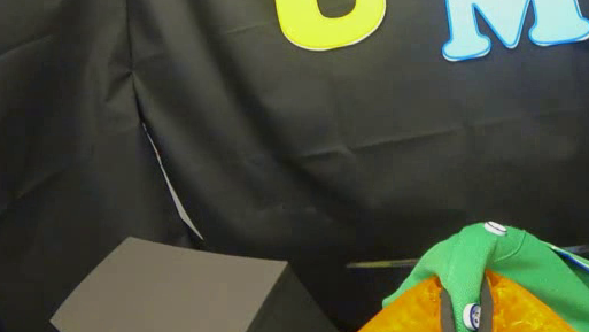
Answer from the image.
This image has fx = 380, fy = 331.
Which object, the spot at (195, 263) or the spot at (568, 206), has more distance to the camera? Answer: The spot at (568, 206) is more distant.
Which one is more distant from the lens: the spot at (423, 52) or the spot at (271, 194)? Answer: The spot at (271, 194) is the more distant one.
How far away does the spot at (341, 261) sit from the point where this was shot? Answer: About 112.0 cm from the camera.
What's the range from the camera to the spot at (177, 226)? Answer: The camera is 117.8 cm from the spot at (177, 226).
